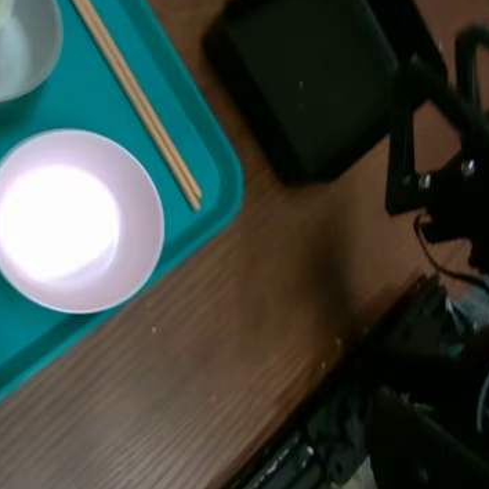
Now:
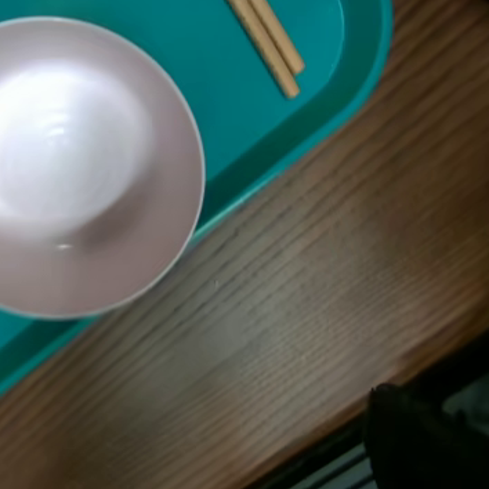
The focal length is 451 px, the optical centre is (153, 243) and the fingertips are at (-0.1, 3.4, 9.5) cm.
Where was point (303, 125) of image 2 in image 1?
[204, 225]
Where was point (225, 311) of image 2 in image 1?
[159, 354]
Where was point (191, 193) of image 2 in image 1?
[152, 246]
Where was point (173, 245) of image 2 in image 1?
[138, 278]
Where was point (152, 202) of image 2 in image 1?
[126, 251]
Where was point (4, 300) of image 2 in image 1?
[39, 297]
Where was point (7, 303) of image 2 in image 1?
[41, 299]
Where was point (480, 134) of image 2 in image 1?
[292, 250]
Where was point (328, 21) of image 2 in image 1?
[211, 172]
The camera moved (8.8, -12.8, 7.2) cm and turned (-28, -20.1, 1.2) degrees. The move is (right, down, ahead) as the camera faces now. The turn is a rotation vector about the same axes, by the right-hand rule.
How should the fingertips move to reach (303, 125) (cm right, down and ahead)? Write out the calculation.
Same point in image 1: (204, 225)
Lens distortion: small
Corrected for the turn = (204, 225) rotated by (28, 20.1, -1.2) degrees = (404, -45)
Shift in y = -45 - 125 = -170 px
Pixels from centre = -45 - 243 = -288 px
Depth = (focal length * move down - pixels from centre * move ahead) / shift = (451 * (-12.8) - (-288) * 7.2) / (-170) = (-5772.8 - (-2073.6)) / (-170) = -3699.2 / (-170) = 21.8 cm
Right of the camera = (x - centre x) * depth / focal length = (303 - 153) * 21.8 / 451 = 7.3 cm
Down from the camera = (y - centre y) * depth / focal length = (125 - 243) * 21.8 / 451 = -5.7 cm
From the fingertips = (right, down, depth) - fingertips = (7.3, -5.7, 21.8) - (-0.1, 3.4, 9.5) = (7.4, -9.1, 12.3) cm
Is that point where the fingertips would close? no
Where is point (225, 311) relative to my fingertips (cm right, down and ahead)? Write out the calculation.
Same point in image 1: (159, 354)
Lens distortion: small
Corrected for the turn = (159, 354) rotated by (28, 20.1, -1.2) degrees = (329, 125)
Shift in y = 125 - 311 = -186 px
Pixels from centre = 125 - 243 = -118 px
Depth = (focal length * move down - pixels from centre * move ahead) / shift = (451 * (-12.8) - (-118) * 7.2) / (-186) = (-5772.8 - (-849.6)) / (-186) = -4923.2 / (-186) = 26.5 cm
Right of the camera = (x - centre x) * depth / focal length = (225 - 153) * 26.5 / 451 = 4.2 cm
Down from the camera = (y - centre y) * depth / focal length = (311 - 243) * 26.5 / 451 = 4.0 cm
From the fingertips = (right, down, depth) - fingertips = (4.2, 4.0, 26.5) - (-0.1, 3.4, 9.5) = (4.3, 0.6, 17.0) cm
Is that point where the fingertips would close? no
